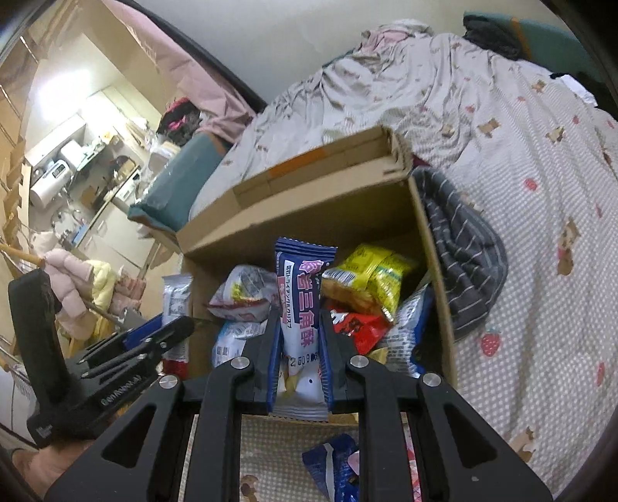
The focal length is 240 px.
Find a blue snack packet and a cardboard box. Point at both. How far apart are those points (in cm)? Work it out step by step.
Blue snack packet: pixel (301, 262), depth ≈ 11.1 cm
Cardboard box: pixel (348, 192), depth ≈ 19.5 cm
Offset across the image ≈ 7.1 cm
Depth offset = 19.5 − 11.1 = 8.4 cm
Total distance = √(offset across the image² + depth offset²) = √(7.1² + 8.4²) = 11.0 cm
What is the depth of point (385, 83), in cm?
63.7
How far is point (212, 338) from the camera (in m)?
0.296
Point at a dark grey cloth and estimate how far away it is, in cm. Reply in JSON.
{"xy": [471, 251], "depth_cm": 19.0}
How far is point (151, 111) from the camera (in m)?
2.378
